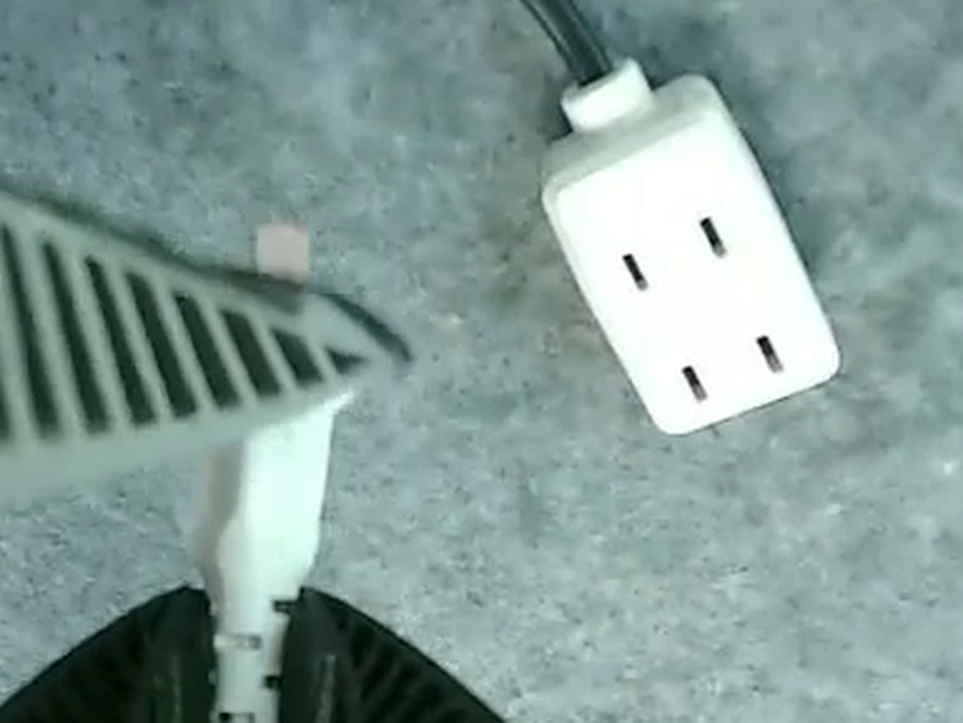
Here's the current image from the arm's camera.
Actual length of the white outlet socket, please.
[a] 0.055 m [b] 0.015 m [c] 0.029 m
=> [a] 0.055 m
